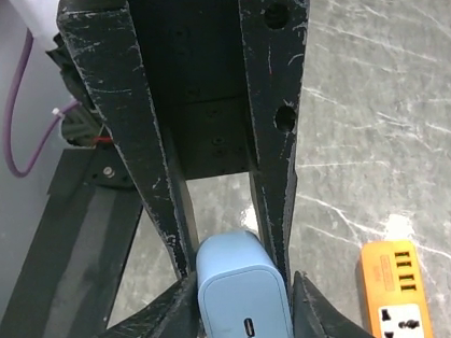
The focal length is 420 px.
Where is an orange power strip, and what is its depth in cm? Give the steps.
Position in the image: (394, 283)
Endpoints: (364, 295), (423, 290)
Size in the image = sqrt((423 - 364)^2 + (295 - 290)^2) = 59 px
True size ≈ 5.0 cm
Distance from the camera = focal length * true size / size in the image = 420 * 5.0 / 59 = 35.6 cm
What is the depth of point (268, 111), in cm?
14.2
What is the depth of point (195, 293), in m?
0.133
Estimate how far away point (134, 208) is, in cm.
48.2
